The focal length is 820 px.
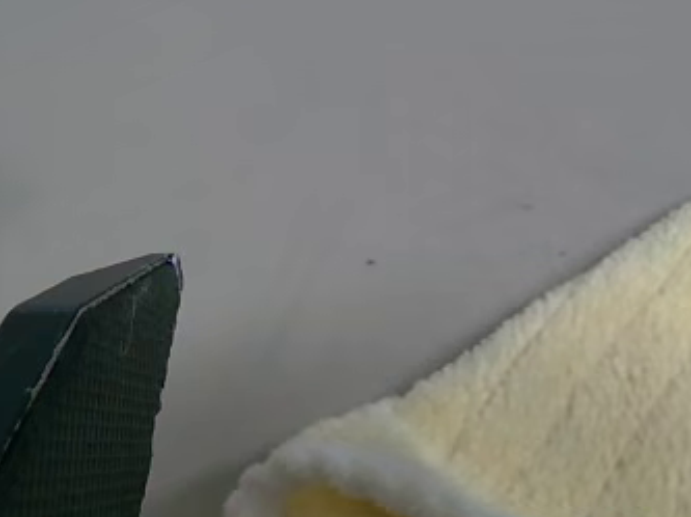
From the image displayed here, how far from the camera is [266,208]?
0.215 meters

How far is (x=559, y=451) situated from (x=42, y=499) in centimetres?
10.7

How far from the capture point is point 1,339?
75mm

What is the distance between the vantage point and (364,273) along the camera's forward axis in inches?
7.71

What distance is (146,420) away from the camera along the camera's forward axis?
0.093 m

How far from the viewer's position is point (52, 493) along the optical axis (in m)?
0.070

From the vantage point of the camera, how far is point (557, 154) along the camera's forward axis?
21.6 centimetres

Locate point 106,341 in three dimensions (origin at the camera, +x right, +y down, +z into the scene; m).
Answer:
(-0.024, 0.008, 0.083)

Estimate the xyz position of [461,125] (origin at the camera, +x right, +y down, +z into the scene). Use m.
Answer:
(0.033, -0.038, 0.229)

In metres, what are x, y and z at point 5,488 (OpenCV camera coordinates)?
(-0.025, 0.017, 0.063)

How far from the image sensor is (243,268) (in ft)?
0.661

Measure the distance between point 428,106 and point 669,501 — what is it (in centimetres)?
13.3

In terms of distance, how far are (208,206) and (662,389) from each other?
0.400 ft

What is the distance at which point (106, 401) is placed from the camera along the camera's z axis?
3.19 inches

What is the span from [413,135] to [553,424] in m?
0.100

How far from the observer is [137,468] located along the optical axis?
90mm
